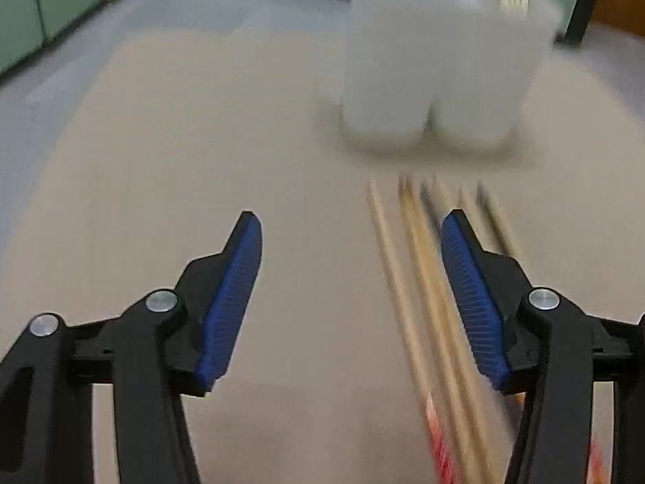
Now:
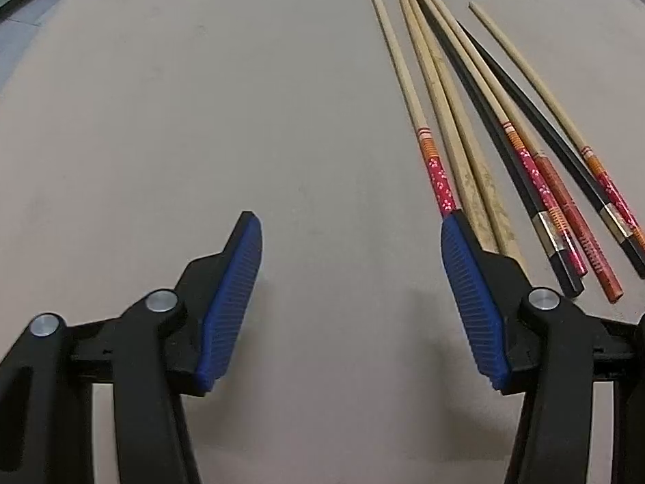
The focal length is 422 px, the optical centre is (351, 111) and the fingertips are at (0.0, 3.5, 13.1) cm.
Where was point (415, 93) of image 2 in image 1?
[418, 351]
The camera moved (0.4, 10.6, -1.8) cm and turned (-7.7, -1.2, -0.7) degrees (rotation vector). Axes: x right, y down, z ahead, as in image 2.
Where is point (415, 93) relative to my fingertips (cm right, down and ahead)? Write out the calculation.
In image 1: (418, 351)
Lens distortion: too large to triangulate
Depth by eye ≈ 22.0 cm
Right of the camera = (x - centre x) × depth / focal length = (415 - 351) × 22.0 / 422 = 3.3 cm
Down from the camera = (y - centre y) × depth / focal length = (93 - 111) × 22.0 / 422 = -0.9 cm
Offset = (right, down, depth) - fingertips = (3.3, -0.9, 22.0) - (0.0, 3.5, 13.1) = (3.3, -4.4, 8.9) cm
Would the fingertips close on that exact spot? no
